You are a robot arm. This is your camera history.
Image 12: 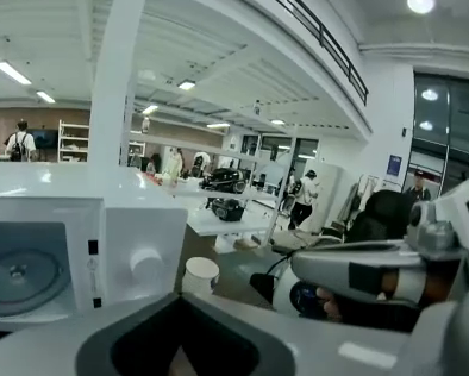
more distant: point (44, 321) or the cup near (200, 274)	the cup near (200, 274)
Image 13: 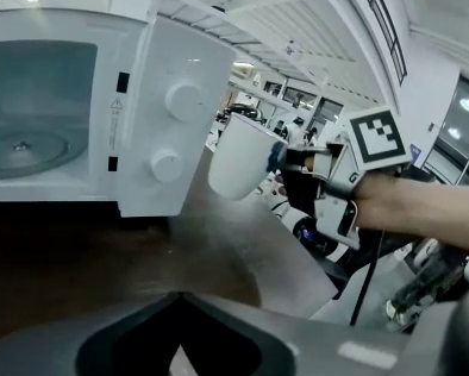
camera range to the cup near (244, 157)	20.6 centimetres
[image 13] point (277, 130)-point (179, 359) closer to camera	point (179, 359)
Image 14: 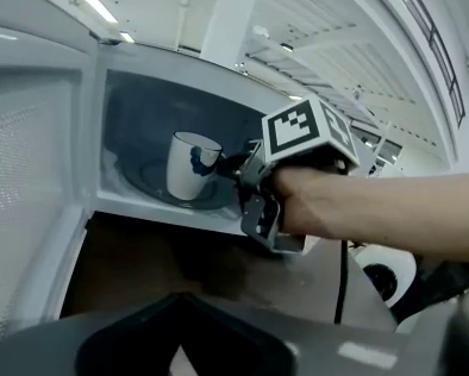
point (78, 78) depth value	10.5 centimetres
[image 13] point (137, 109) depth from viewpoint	15.4 centimetres
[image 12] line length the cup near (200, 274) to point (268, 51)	216.2 centimetres
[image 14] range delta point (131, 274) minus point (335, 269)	-23.7 centimetres
